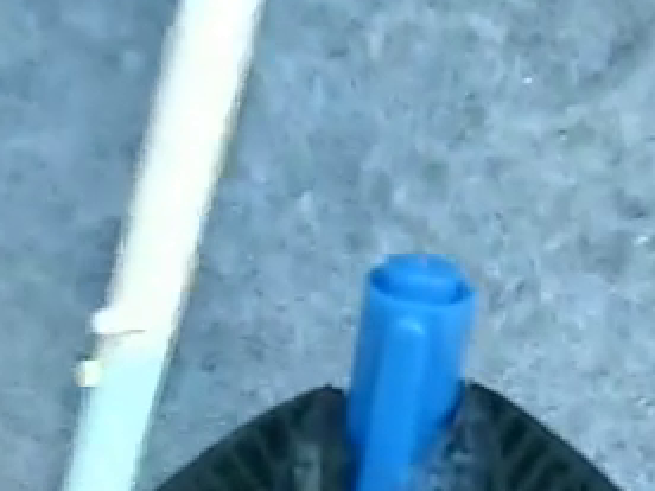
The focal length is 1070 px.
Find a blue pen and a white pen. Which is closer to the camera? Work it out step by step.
Blue pen: at (418, 300), depth ~ 11.7 cm
White pen: at (207, 48), depth ~ 17.3 cm
Compare the depths: 11.7 < 17.3
Answer: blue pen
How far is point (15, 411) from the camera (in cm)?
20.8
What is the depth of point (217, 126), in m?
0.18
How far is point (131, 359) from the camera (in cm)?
19.0
